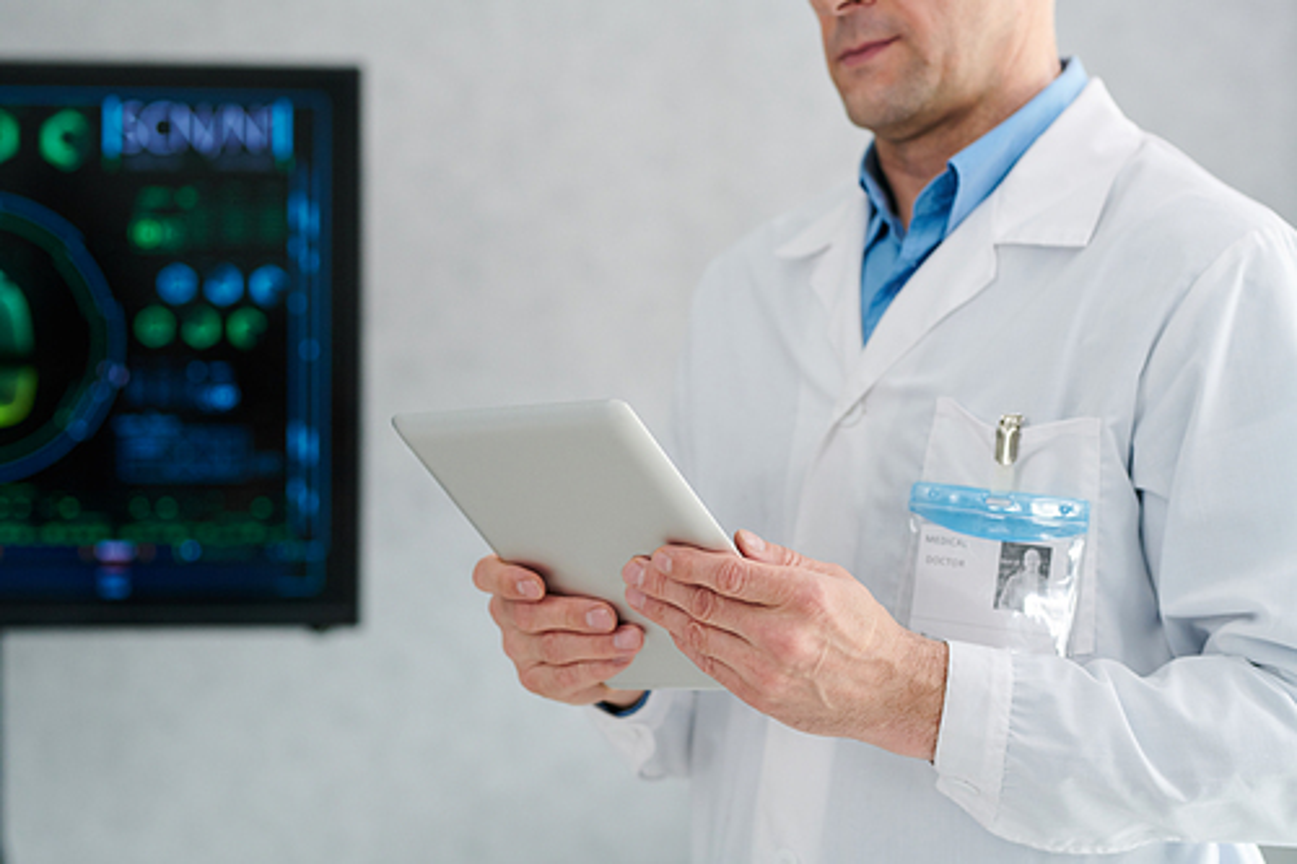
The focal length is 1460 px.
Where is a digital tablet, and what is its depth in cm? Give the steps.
Position in the image: (571, 504)
Opposite edges: (416, 413), (717, 686)
Apparent size = sqrt((717 - 416)^2 + (686 - 413)^2) = 406 px
True size ≈ 20.8 cm
Depth = focal length * true size / apparent size = 1460 * 20.8 / 406 = 74.8 cm
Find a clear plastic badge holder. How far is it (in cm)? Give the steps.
Position in the image: (994, 566)
Opposite edges: (911, 538), (1075, 592)
Apparent size = sqrt((1075 - 911)^2 + (592 - 538)^2) = 173 px
True size ≈ 9.6 cm
Depth = focal length * true size / apparent size = 1460 * 9.6 / 173 = 81.0 cm
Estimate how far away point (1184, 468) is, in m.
0.784
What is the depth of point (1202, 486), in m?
0.777
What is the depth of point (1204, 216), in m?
0.827
